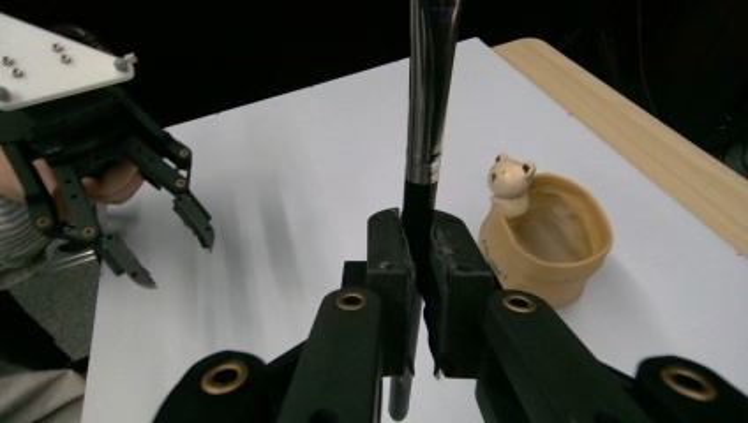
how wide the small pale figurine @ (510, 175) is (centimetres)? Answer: It measures about 2.4 cm.
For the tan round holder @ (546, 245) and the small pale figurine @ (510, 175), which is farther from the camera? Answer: The tan round holder is farther.
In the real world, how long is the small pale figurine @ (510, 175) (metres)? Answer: It comes to about 0.034 m.
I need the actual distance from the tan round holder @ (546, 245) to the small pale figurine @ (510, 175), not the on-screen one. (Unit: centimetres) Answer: Roughly 9.1 cm.
